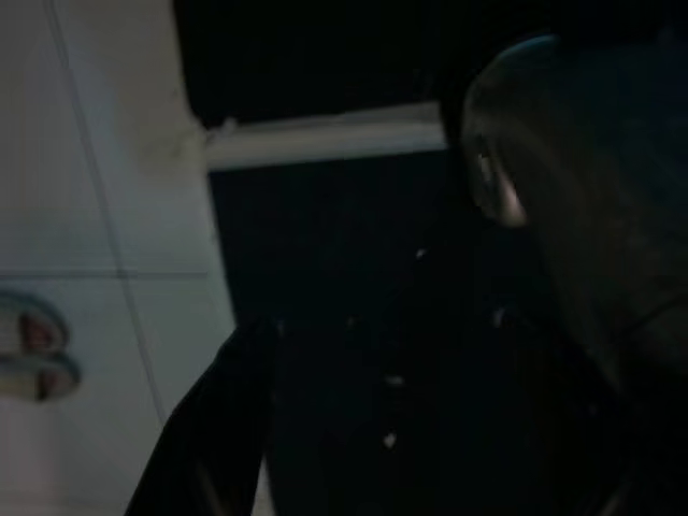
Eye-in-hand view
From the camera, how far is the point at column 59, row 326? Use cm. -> 80.1 centimeters
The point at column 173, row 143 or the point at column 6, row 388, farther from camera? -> The point at column 6, row 388
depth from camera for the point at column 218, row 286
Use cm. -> 70.8 centimeters
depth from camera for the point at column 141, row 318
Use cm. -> 77.0 centimeters
